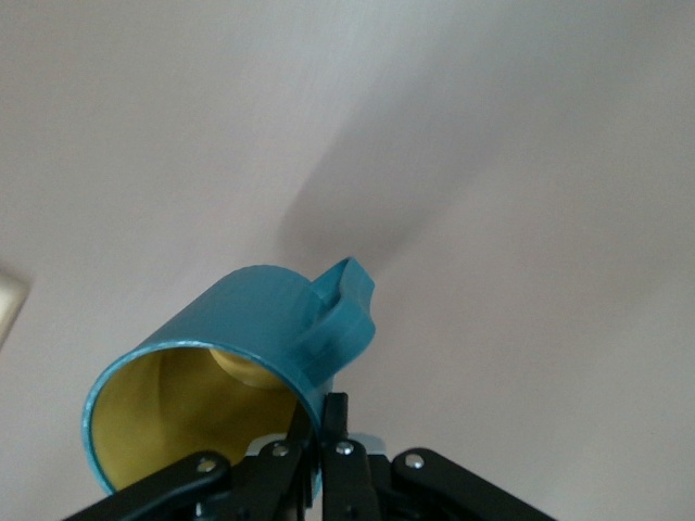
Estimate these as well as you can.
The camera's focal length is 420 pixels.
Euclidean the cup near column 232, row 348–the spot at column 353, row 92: 19.6 cm
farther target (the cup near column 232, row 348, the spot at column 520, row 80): the spot at column 520, row 80
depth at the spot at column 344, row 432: 13.0 cm
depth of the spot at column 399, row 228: 28.6 cm
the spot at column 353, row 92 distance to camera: 26.2 cm
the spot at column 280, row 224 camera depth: 28.2 cm
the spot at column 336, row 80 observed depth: 26.0 cm
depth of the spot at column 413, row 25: 25.3 cm
